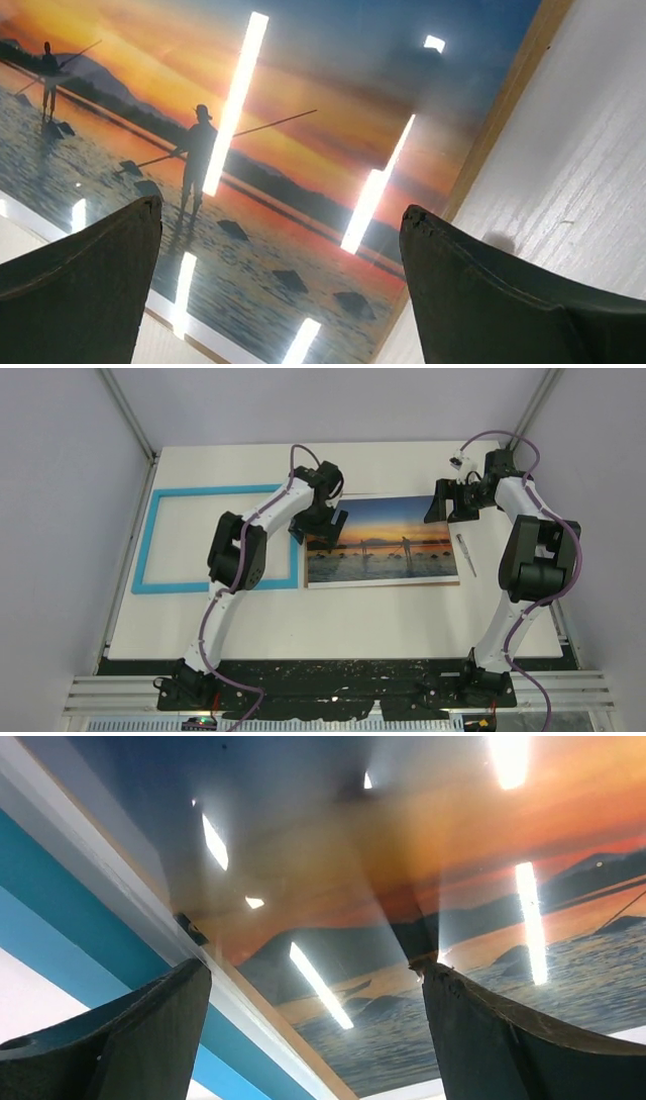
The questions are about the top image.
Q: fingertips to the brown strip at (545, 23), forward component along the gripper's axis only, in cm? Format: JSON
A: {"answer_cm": 5.6}
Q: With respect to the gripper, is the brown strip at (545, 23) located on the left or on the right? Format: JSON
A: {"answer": "right"}
